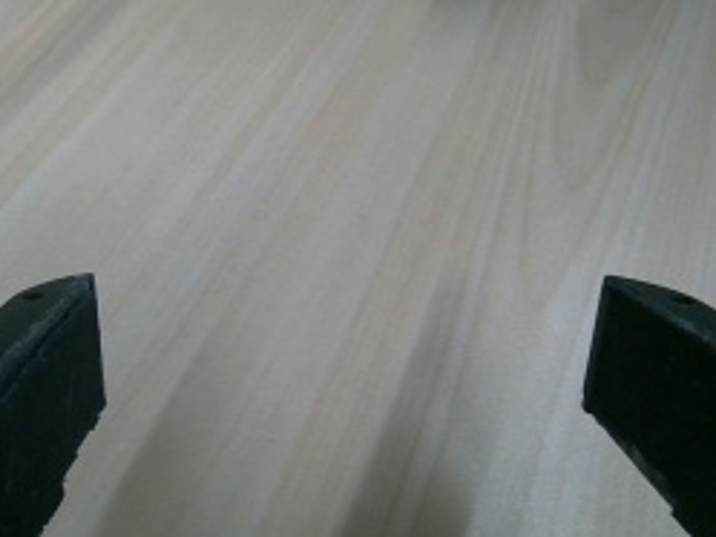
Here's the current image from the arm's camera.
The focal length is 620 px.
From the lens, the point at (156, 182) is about 14.3 cm away.
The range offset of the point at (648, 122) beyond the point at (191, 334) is 6.2 cm.
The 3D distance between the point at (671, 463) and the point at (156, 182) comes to 11.5 cm.
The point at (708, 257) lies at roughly 16.8 cm from the camera.
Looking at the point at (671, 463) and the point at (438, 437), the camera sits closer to the point at (671, 463).
